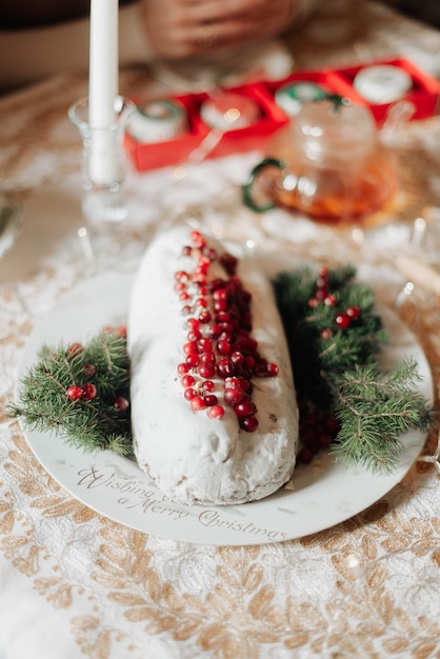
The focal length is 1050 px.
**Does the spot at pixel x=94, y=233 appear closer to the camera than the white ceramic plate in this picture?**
No.

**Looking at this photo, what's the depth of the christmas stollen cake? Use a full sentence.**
In this image, the depth of the christmas stollen cake is roughly 75.5cm.

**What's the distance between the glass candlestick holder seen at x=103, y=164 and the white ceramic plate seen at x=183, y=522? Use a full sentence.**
The distance separating the glass candlestick holder seen at x=103, y=164 and the white ceramic plate seen at x=183, y=522 is roughly 36.1cm.

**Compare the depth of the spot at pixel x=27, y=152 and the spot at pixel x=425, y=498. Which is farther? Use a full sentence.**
For the spot at pixel x=27, y=152 versus the spot at pixel x=425, y=498, the deeper object is the spot at pixel x=27, y=152.

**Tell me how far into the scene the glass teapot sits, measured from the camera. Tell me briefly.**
The glass teapot lies at roughly 100.8cm from the camera.

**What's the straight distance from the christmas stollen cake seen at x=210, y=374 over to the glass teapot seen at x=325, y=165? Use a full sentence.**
Taking depth into account, the christmas stollen cake seen at x=210, y=374 and the glass teapot seen at x=325, y=165 are 33.3cm apart.

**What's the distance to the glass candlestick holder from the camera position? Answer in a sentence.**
The distance from the camera to the glass candlestick holder comes out to 94.9cm.

